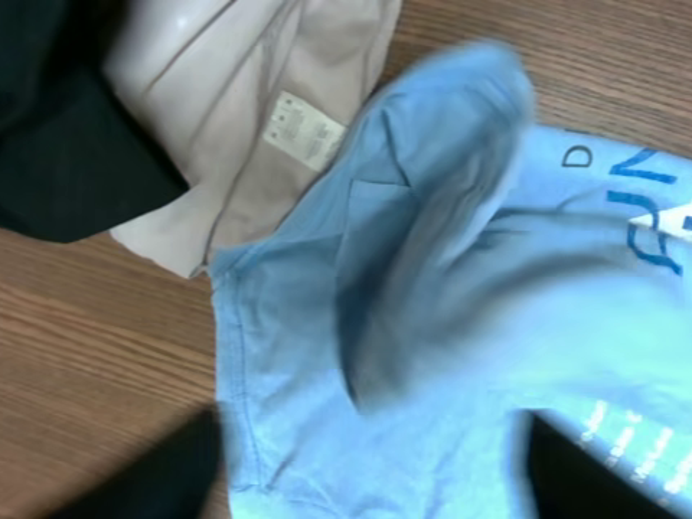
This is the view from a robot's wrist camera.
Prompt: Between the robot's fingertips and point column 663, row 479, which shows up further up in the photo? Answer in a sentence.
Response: In the photo, the robot's fingertips appear further up.

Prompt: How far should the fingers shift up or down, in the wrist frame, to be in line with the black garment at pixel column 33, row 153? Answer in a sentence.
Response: According to the wrist camera, the black garment at pixel column 33, row 153 sits relative to the claw's center line at 0.036 m up.

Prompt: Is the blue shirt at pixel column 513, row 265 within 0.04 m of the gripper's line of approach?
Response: Nope

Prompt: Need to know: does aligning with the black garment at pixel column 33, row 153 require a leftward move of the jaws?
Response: Yep

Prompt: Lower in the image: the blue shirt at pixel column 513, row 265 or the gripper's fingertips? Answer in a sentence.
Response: The gripper's fingertips are lower in the image.

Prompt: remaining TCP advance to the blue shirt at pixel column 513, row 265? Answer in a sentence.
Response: Projected onto the approach axis, the distance from the fingertips to the blue shirt at pixel column 513, row 265 comes to 0.165 m.

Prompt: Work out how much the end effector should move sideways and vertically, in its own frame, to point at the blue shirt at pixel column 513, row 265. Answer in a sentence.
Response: It's 0.079 m right and 0.046 m down in the gripper's frame.

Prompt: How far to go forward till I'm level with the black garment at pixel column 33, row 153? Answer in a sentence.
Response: The forward offset of the black garment at pixel column 33, row 153 from the gripper's fingertips along the gripper's axis is 0.086 m.

